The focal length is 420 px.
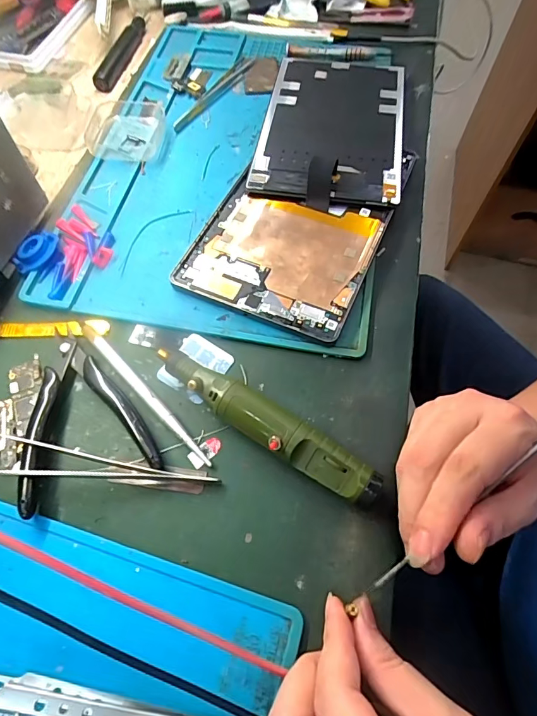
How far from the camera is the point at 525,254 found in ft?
4.070

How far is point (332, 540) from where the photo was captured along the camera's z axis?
0.752 feet

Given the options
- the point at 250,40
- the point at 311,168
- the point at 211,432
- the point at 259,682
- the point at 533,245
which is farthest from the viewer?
the point at 533,245

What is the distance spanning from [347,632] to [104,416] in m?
0.181

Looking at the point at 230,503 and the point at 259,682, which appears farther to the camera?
the point at 230,503

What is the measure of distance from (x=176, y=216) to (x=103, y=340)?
12.4 cm

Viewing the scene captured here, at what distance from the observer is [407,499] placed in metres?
0.212

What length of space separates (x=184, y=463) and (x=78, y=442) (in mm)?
68

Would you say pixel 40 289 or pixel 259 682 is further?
pixel 40 289

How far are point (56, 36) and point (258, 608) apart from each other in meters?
0.664

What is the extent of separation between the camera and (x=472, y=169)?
1215mm

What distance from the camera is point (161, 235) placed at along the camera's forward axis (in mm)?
327

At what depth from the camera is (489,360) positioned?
58.5 cm

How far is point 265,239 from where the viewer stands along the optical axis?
1.042 ft

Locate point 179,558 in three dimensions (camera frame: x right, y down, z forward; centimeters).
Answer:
(-4.8, 10.8, 22.5)

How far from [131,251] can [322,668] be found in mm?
287

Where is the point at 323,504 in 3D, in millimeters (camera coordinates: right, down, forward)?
(31, 84, 238)

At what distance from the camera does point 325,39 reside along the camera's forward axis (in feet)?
1.489

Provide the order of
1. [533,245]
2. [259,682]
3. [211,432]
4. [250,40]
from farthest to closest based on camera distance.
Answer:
1. [533,245]
2. [250,40]
3. [211,432]
4. [259,682]

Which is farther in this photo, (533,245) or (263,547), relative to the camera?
(533,245)

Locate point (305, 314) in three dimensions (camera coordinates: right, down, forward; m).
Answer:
(0.025, -0.030, 0.285)

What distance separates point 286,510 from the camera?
23.7cm

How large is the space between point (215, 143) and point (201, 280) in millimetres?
160
